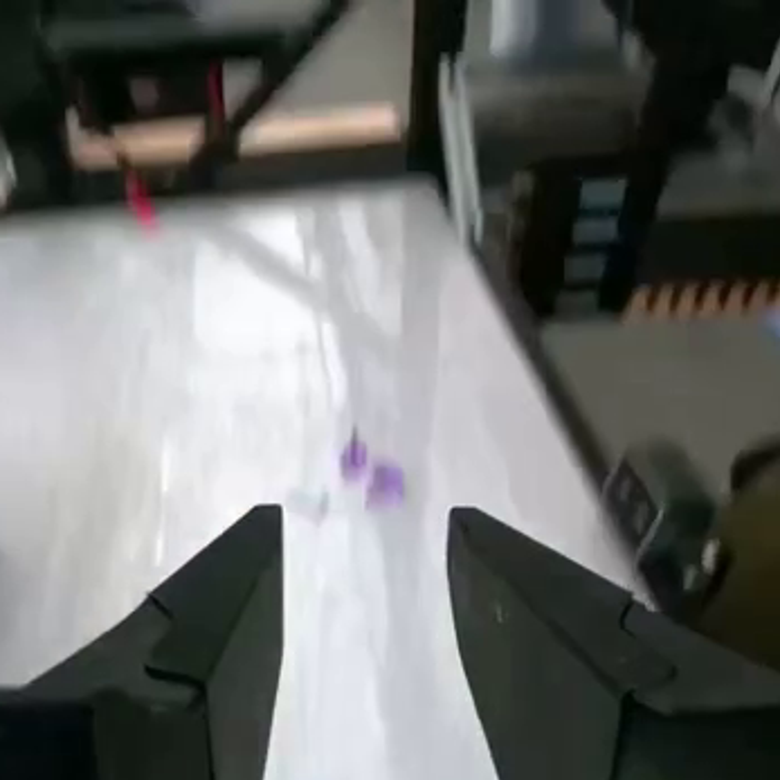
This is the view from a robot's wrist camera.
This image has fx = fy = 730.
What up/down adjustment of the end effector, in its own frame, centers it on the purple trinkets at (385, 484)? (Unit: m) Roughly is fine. down: 0.13
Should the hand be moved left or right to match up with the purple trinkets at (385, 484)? right
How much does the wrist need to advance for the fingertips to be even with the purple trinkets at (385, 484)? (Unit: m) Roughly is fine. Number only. 0.28
